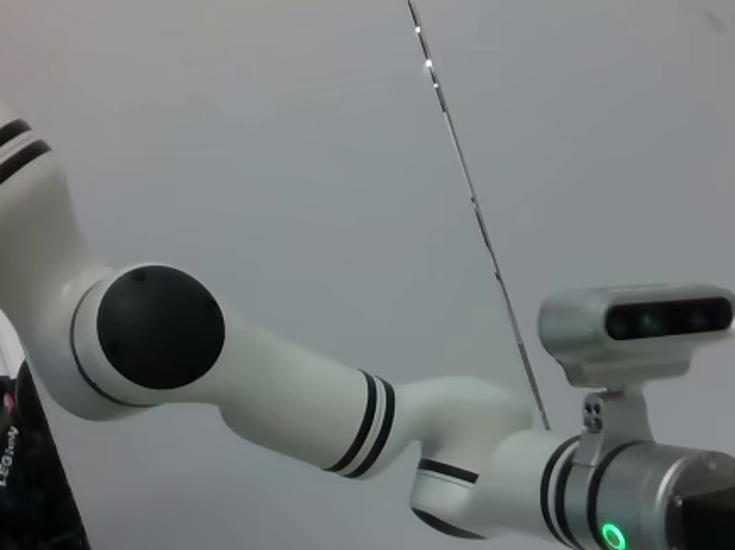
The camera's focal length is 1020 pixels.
Q1. Estimate, in the real 3D scene, the distance from the spot at column 654, row 60 to the spot at column 375, row 291. (Unit: millimeters)
A1. roughly 305 millimeters

Q2. From the camera, how far is the spot at column 488, row 484 (millimeters)?
A2. roughly 574 millimeters

Q3. The spot at column 143, row 242: more than 370 millimeters from the lens or not?
A3. yes

Q4. I want to know how far the spot at column 654, row 60 is from the camera. (Unit: millimeters)
A4. roughly 863 millimeters

Q5. what depth is the spot at column 375, row 291 at
(Unit: millimeters)
A5. roughly 874 millimeters

Q6. What's the spatial distance between the spot at column 143, row 242 and the spot at column 241, row 14 (millimeters)?
A6. roughly 209 millimeters

Q7. Work out how far the spot at column 309, row 237 is from the camera's viewpoint. (Unit: millimeters)
A7. roughly 876 millimeters

